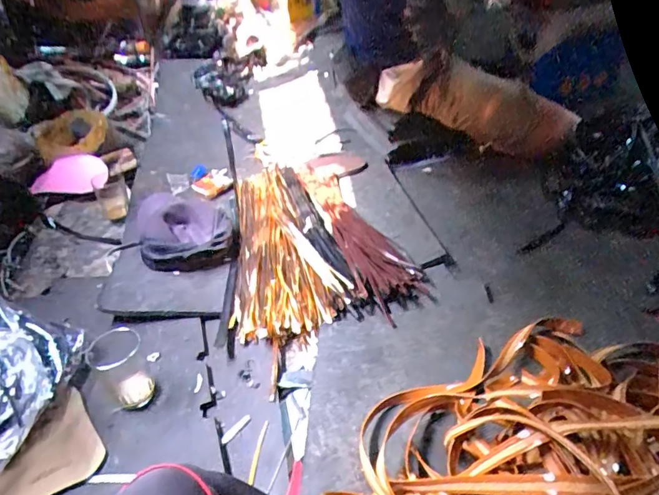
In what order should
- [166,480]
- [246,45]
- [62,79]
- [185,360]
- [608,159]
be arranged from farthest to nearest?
1. [62,79]
2. [246,45]
3. [608,159]
4. [185,360]
5. [166,480]

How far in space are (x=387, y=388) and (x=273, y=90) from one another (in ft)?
3.619

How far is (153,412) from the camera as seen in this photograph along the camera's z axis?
617mm

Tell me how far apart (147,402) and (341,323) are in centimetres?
28.9

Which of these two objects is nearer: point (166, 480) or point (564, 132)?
point (166, 480)

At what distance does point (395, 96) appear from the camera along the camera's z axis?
105.6 centimetres

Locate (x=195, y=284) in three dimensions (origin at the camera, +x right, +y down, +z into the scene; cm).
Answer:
(-23.7, 6.5, 82.3)

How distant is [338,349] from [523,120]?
64.5 centimetres

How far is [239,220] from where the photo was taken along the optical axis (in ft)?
3.155

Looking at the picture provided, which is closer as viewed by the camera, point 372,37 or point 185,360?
point 185,360

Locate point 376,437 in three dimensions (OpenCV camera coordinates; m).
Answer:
(0.055, 0.222, 0.544)

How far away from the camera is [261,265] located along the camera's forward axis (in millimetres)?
829

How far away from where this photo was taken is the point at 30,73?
1.632 meters

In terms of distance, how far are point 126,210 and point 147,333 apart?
0.375 metres

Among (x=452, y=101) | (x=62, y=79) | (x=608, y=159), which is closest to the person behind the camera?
(x=608, y=159)

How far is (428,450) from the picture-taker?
54.8 cm

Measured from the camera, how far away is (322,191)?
103.8cm

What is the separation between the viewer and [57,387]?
62.8 centimetres

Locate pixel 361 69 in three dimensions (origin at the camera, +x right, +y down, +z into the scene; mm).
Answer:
(81, -456, 1195)

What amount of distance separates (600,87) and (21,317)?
1105mm

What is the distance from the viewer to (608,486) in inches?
14.56

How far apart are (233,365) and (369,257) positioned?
0.924 feet
